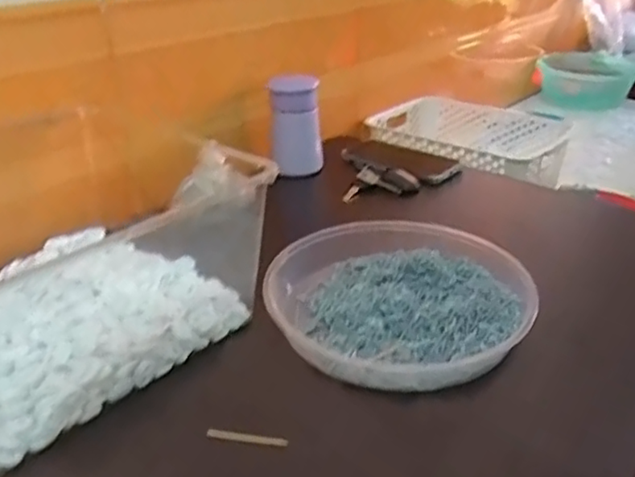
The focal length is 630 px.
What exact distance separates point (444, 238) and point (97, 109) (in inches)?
15.23

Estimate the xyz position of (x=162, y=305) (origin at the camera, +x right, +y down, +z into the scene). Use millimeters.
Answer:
(-128, 56, 530)

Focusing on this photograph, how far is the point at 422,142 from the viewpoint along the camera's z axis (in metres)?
0.991

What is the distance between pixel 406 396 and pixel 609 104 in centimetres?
132.6

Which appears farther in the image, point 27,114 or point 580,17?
point 580,17

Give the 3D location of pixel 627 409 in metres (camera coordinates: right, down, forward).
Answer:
(0.249, 0.137, 0.497)

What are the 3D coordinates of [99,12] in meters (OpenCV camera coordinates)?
(-0.230, -0.238, 0.678)

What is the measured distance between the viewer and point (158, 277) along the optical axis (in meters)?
0.599

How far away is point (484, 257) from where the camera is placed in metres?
0.621

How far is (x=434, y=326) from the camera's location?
539 millimetres

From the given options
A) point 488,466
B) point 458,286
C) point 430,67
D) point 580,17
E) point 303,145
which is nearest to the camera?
point 488,466

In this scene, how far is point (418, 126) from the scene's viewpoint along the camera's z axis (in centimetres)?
121.6

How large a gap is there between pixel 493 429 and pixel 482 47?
3.735ft

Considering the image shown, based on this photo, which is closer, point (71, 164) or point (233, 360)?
point (233, 360)

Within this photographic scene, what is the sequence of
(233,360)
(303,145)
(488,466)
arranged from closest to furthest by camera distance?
(488,466)
(233,360)
(303,145)

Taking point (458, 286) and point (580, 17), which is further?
point (580, 17)

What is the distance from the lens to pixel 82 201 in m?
0.701

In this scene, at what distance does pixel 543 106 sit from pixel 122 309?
1.297 metres

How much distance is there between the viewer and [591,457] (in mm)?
455

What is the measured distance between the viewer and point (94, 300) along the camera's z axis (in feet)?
1.760

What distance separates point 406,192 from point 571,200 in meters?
0.218

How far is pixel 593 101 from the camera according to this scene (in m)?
1.521

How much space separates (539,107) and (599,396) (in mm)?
1152
